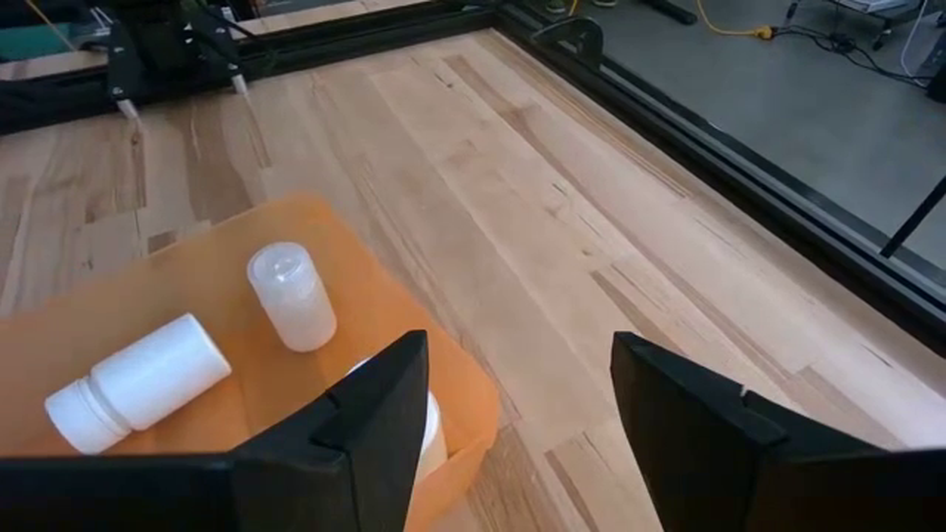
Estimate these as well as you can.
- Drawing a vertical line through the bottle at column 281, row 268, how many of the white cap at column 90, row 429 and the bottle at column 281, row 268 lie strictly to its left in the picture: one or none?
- One
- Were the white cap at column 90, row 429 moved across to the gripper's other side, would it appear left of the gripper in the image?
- No
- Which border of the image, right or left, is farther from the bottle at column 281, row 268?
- Right
